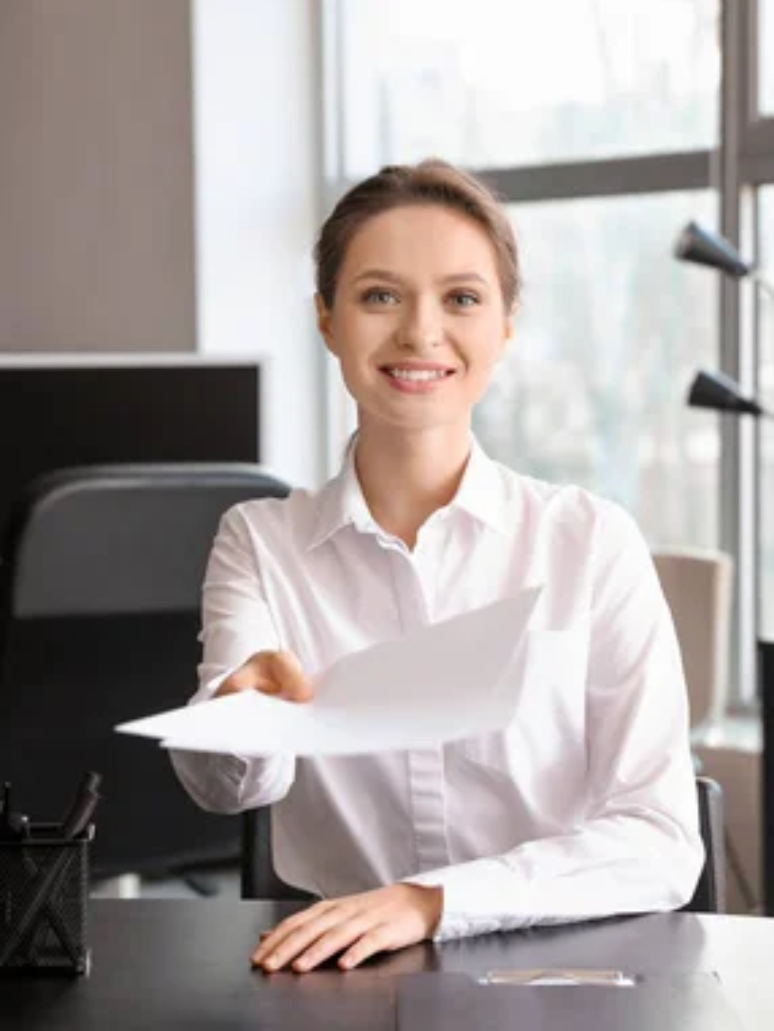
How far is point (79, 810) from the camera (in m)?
1.566
